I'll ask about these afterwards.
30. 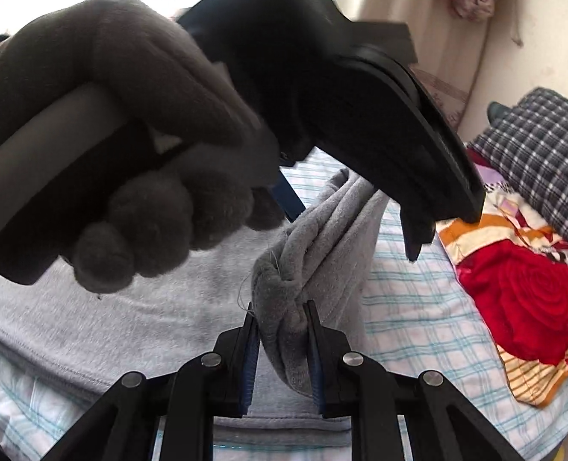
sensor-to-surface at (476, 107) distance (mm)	803
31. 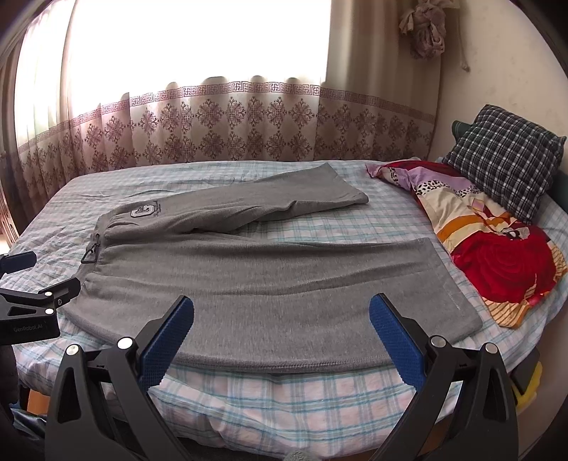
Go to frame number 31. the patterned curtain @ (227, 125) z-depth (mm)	929
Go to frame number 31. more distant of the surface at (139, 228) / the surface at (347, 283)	surface at (139, 228)
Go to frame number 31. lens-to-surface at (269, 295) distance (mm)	306
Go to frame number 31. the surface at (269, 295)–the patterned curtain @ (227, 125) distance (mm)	905
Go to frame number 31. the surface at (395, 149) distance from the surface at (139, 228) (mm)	1245
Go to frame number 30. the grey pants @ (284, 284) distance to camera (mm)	114
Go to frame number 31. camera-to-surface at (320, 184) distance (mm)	634
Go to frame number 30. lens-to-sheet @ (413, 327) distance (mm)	221
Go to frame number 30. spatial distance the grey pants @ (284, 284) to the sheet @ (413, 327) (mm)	178
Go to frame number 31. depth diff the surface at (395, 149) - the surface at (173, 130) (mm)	165
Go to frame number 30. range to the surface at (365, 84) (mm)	67
